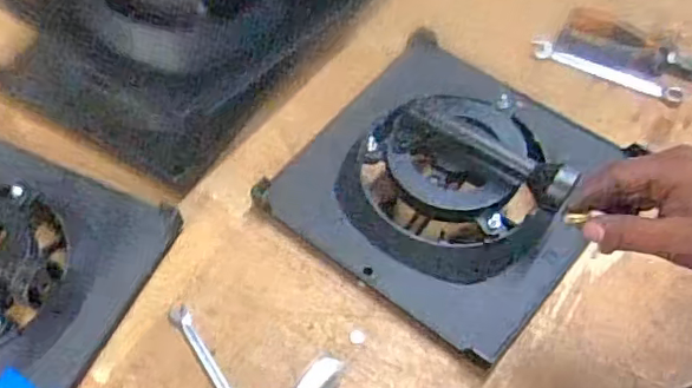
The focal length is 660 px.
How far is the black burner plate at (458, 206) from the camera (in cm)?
67.8
